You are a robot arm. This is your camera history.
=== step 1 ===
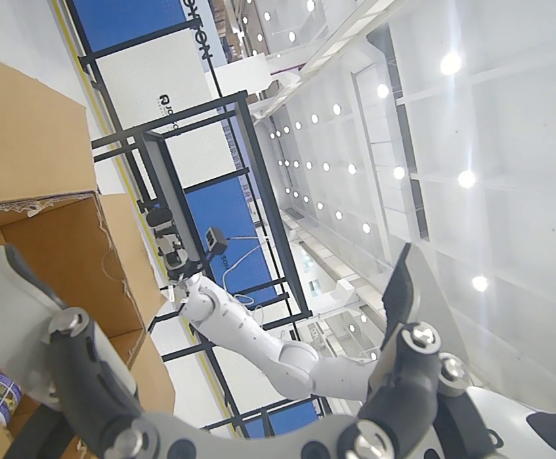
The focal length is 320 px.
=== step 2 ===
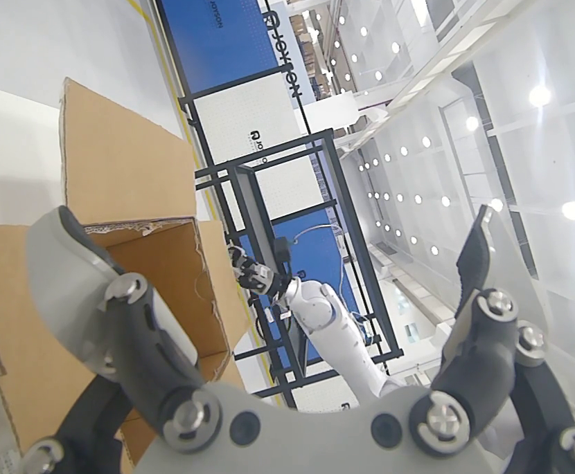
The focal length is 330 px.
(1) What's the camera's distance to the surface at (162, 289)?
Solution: 0.57 m
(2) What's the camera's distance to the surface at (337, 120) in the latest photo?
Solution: 5.21 m
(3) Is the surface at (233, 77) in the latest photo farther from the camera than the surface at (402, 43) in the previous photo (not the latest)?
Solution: no
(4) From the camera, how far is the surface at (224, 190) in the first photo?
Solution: 3.17 m
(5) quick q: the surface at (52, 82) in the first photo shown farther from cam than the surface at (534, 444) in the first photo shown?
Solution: yes
